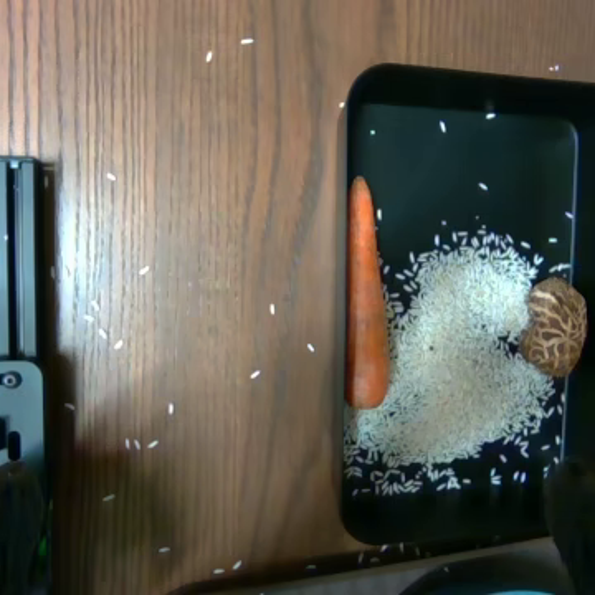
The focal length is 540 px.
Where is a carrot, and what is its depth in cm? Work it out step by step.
Position in the image: (366, 308)
Opposite edges: (367, 407), (369, 191)
Size in the image = sqrt((369 - 367)^2 + (407 - 191)^2) = 216 px
Real size ≈ 12.7 cm
Distance from the camera = focal length * real size / size in the image = 540 * 12.7 / 216 = 31.8 cm
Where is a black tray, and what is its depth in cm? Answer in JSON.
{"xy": [549, 151], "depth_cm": 35.4}
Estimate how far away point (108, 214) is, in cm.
30.0
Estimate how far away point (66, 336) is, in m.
0.301
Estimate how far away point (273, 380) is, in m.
0.328
